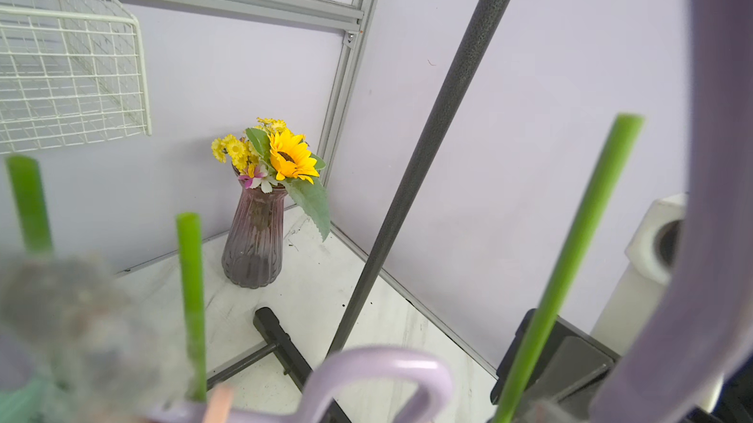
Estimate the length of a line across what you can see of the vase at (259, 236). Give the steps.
Actual span ~ 8.9 cm
Endpoints: (228, 234), (282, 238)
Span in pixels = sqrt((282 - 228)**2 + (238 - 234)**2) = 54 px
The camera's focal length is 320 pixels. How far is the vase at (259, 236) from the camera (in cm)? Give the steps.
Depth = focal length * actual span / span in pixels = 320 * 8.9 / 54 = 52.7 cm
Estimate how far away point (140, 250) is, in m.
0.538
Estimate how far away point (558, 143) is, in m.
0.490
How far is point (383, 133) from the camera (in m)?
0.665
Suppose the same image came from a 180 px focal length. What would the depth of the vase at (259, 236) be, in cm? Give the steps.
Depth = focal length * actual span / span in pixels = 180 * 8.9 / 54 = 29.7 cm
